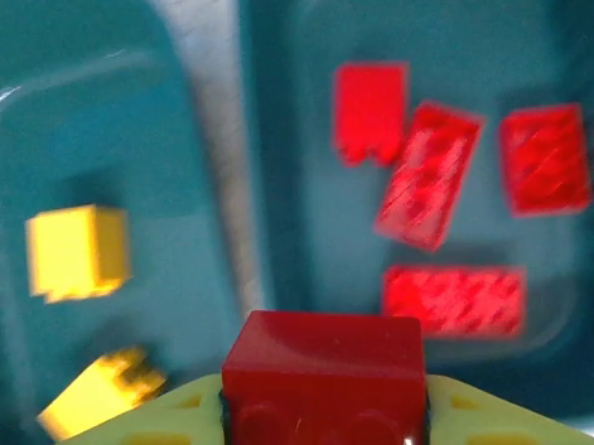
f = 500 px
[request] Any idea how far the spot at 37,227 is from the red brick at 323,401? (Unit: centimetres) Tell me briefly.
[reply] Looks like 22.9 cm.
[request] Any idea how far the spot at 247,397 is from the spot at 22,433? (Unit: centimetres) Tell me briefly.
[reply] Looks like 26.1 cm.
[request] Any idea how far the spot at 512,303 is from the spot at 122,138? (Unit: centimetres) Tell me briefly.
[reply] Looks like 22.3 cm.
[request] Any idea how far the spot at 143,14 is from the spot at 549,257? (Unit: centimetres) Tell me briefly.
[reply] Looks like 23.5 cm.
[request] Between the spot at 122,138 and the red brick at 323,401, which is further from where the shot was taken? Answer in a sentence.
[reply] The spot at 122,138 is further away.
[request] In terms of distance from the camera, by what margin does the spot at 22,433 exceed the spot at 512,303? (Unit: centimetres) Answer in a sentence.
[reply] The spot at 22,433 is 4.8 cm farther back.
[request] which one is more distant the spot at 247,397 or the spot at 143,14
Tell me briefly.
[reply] Looks like the spot at 143,14.
